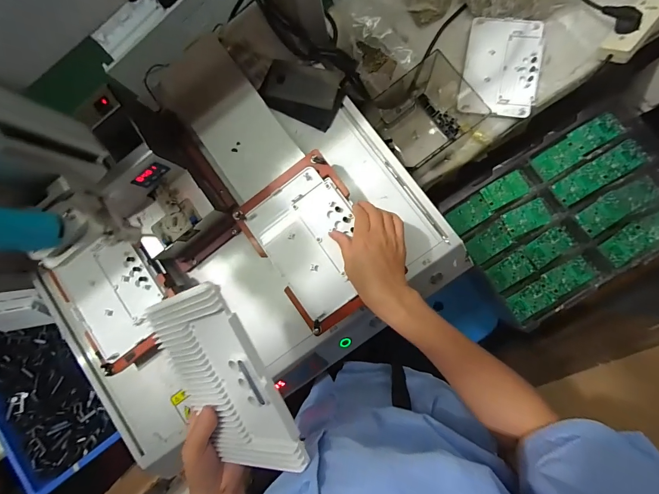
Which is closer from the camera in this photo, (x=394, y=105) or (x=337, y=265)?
(x=337, y=265)

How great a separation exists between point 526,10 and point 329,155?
0.476 meters

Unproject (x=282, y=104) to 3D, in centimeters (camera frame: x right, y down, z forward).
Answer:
(-7.8, -23.6, 53.3)

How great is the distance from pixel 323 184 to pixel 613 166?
713 millimetres

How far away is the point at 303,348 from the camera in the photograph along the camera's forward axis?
0.524 meters

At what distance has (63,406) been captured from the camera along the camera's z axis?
673 millimetres

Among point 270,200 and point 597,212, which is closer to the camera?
point 270,200

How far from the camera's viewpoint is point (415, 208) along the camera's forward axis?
0.512 meters

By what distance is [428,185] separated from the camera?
0.650 m

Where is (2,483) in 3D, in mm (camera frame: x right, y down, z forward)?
(-764, 551, 774)

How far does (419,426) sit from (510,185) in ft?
2.050

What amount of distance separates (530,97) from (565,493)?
624 millimetres

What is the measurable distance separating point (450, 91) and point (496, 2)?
0.174m

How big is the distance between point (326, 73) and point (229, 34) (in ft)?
0.631

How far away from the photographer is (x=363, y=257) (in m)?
0.391

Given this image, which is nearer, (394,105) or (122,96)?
(122,96)

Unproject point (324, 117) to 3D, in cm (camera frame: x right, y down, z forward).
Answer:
(-0.9, -21.2, 52.7)

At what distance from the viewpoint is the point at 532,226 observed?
30.65 inches

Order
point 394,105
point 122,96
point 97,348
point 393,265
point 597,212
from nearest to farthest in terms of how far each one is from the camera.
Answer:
point 393,265
point 122,96
point 97,348
point 394,105
point 597,212

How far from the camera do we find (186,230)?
0.472 metres

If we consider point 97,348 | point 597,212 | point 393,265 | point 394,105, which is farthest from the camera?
point 597,212

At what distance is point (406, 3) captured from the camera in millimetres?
641

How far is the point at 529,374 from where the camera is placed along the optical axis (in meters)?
0.889
